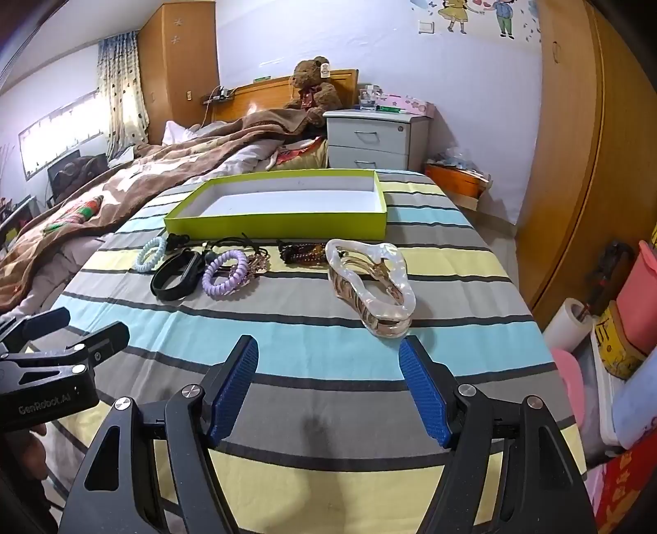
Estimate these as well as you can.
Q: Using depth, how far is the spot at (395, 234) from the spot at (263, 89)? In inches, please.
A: Estimated: 74.1in.
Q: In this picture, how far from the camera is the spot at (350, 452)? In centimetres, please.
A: About 11.5cm.
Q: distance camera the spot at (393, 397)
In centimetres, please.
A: Approximately 13.9cm.
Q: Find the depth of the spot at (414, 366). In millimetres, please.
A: About 95mm.
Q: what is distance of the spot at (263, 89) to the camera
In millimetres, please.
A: Close to 1476mm.
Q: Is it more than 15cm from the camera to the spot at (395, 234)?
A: yes
